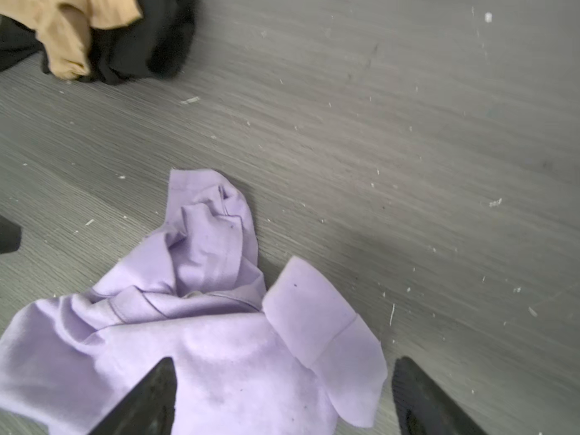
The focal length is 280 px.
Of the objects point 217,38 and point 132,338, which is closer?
point 132,338

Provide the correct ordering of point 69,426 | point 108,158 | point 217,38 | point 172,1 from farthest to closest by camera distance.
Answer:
point 217,38 → point 108,158 → point 172,1 → point 69,426

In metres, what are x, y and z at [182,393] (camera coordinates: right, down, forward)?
(-0.064, 0.098, 0.169)

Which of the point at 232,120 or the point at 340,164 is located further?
the point at 232,120

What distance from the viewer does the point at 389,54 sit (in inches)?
12.60

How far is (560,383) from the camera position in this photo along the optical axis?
0.710ft

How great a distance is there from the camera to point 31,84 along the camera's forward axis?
1.258 feet

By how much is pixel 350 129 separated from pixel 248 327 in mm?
216

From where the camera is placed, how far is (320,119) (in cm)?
30.7

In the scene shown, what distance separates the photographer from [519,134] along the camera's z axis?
10.79 inches

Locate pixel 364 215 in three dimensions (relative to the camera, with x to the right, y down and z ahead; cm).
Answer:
(7.1, -0.2, 27.1)

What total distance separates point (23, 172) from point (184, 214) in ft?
0.827

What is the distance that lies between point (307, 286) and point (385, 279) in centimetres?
10.9

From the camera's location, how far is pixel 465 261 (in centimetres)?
24.8

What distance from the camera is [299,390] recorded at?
0.547 feet

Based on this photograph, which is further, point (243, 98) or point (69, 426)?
point (243, 98)

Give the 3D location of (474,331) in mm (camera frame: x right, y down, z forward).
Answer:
(151, 87, 233)

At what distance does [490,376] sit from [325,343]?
15.6 centimetres

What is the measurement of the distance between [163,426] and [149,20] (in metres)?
0.352

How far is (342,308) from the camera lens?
0.553 feet

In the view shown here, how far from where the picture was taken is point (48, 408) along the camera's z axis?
16.8 cm

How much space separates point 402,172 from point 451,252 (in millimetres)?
83

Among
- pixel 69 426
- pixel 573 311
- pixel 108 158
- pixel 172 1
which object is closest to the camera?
pixel 69 426
